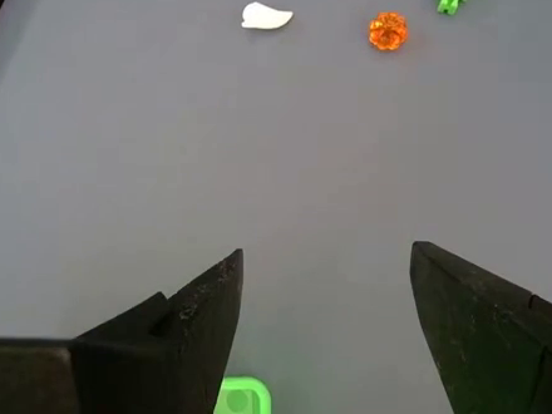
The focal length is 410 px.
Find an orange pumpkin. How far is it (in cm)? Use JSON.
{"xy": [385, 31], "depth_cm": 25.4}
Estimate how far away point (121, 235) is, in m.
0.248
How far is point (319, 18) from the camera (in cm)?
26.5
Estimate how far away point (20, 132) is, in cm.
26.8
